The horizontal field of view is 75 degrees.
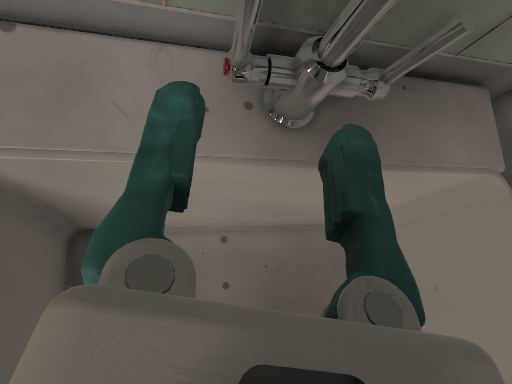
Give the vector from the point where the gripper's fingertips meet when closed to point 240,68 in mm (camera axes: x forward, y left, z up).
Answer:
(130, 15, 71)

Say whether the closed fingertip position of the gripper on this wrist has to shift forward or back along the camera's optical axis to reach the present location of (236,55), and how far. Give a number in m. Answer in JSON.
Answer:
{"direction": "forward", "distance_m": 0.118}

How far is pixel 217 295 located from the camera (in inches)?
22.47

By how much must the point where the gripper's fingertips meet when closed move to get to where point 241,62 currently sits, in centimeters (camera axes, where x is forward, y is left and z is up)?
(12.5, 1.4, 7.4)

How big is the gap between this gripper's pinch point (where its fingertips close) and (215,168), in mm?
186

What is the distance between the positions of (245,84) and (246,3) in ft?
0.246

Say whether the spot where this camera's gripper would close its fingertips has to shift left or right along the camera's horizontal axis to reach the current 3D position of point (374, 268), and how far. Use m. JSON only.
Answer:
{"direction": "right", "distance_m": 0.026}

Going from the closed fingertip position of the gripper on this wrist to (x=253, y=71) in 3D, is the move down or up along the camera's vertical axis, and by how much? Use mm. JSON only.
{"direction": "up", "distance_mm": 71}

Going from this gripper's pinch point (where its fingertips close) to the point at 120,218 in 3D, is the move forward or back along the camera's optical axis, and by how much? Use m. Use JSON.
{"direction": "back", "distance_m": 0.048}

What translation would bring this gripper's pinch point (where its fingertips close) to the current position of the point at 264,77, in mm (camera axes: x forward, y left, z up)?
(141, -3, 68)

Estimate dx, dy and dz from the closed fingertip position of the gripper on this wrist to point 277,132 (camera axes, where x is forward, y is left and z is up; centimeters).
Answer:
(19.8, -1.7, 3.5)

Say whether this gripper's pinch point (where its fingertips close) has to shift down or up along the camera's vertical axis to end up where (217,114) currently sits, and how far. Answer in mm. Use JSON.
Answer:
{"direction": "up", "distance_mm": 49}

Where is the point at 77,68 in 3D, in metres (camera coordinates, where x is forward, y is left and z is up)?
(0.277, 0.148, 0.102)

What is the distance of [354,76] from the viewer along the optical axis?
0.279m

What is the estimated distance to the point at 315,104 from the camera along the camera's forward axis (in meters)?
0.289

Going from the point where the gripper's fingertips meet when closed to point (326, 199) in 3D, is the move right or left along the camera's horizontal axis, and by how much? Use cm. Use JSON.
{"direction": "right", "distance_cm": 2.0}

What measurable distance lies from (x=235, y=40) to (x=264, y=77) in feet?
0.142

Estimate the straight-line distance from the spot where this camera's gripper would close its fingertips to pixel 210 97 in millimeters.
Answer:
202

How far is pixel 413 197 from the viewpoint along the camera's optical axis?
1.571 feet
